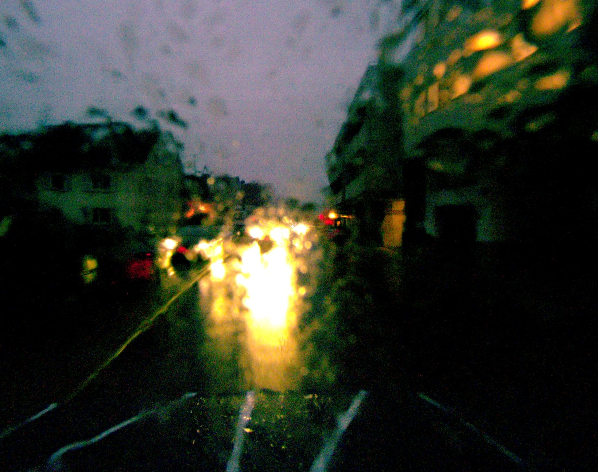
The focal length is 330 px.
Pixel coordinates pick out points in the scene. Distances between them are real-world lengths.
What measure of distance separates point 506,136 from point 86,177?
24531 millimetres

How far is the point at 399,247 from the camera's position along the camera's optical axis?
2319cm

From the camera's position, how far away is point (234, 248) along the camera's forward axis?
71.1 feet

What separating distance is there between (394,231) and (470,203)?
11.3 m

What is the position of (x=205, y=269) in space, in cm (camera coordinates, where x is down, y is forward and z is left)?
(126, 1205, 354)

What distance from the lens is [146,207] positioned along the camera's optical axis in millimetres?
23935

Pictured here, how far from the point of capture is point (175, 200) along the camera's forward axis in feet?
97.4

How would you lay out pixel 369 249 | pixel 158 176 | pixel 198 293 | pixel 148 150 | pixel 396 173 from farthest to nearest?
1. pixel 158 176
2. pixel 148 150
3. pixel 369 249
4. pixel 396 173
5. pixel 198 293

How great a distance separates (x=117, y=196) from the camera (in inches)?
878

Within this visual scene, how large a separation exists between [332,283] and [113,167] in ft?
65.8

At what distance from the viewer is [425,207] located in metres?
15.4

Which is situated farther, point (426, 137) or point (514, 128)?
point (426, 137)

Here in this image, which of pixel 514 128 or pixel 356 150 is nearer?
pixel 514 128

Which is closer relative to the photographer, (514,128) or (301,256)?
(514,128)

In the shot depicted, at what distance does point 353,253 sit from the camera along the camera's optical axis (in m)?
20.1

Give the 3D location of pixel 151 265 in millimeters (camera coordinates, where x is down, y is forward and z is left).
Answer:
(602, 6261, 2957)

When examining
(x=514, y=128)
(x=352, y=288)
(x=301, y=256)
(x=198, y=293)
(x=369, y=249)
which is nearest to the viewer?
(x=198, y=293)

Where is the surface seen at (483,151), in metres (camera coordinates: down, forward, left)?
(-2.67, 11.28, -5.64)

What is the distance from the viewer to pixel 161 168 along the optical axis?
86.7 feet

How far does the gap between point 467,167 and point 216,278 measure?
9.12m

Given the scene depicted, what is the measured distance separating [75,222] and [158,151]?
839 cm

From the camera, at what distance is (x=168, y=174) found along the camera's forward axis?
2792 cm

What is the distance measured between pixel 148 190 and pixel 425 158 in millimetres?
20476
